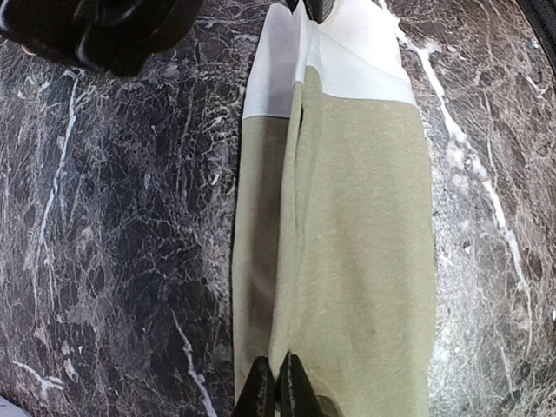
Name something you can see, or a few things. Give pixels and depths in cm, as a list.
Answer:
- olive cloth [365, 226]: 11.0 cm

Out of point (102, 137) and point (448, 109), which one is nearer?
point (448, 109)

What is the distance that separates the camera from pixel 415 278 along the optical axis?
111 millimetres

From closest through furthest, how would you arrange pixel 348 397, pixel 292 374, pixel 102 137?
pixel 292 374, pixel 348 397, pixel 102 137

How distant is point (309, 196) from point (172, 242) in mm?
75

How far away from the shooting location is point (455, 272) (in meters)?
0.116

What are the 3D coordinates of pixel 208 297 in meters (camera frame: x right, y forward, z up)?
(-0.030, 0.135, -0.042)

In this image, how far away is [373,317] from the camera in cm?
10.7

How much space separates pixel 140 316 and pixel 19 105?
8.98 inches

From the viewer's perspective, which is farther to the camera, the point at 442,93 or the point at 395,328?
the point at 442,93

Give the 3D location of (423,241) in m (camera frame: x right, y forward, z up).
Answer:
(0.064, 0.114, -0.013)

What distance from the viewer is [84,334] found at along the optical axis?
0.146 m

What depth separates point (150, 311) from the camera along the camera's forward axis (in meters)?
0.140

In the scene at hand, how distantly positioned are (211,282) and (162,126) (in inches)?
3.50

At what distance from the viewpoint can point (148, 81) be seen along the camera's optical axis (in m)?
0.162

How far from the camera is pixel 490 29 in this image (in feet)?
0.416

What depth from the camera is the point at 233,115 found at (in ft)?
0.483

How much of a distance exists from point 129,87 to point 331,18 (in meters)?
0.128
